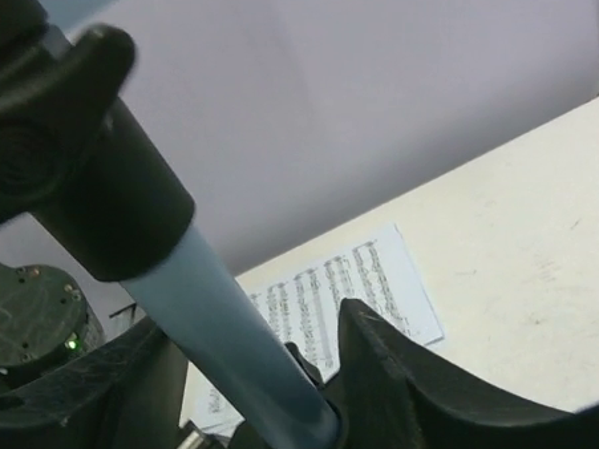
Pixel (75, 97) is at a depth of 7.4 centimetres.
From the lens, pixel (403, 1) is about 66.3 centimetres away.
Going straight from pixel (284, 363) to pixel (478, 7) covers 68.0 centimetres.
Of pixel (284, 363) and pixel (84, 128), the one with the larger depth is pixel (284, 363).
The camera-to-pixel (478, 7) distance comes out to 68.2 centimetres.
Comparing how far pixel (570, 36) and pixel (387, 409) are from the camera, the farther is pixel (570, 36).
